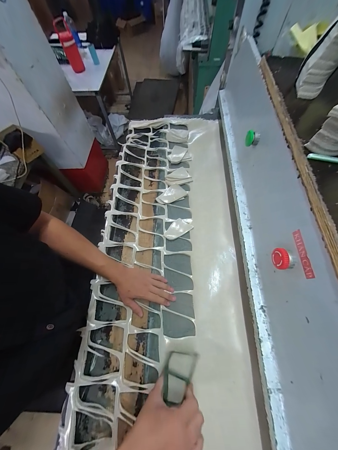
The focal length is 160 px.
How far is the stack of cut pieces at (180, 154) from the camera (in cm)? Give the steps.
Edges: (166, 156), (191, 156)
Actual size: about 11.0 cm
Size in pixels = 191 - 166 = 25 px
Distance = focal length * actual size / size in pixels = 160 * 11.0 / 25 = 70.4 cm
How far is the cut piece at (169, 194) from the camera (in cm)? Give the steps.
Edges: (158, 203), (181, 186)
Actual size: about 10.8 cm
Size in pixels = sqrt((181 - 158)^2 + (203 - 186)^2) = 29 px
Distance = focal length * actual size / size in pixels = 160 * 10.8 / 29 = 59.6 cm
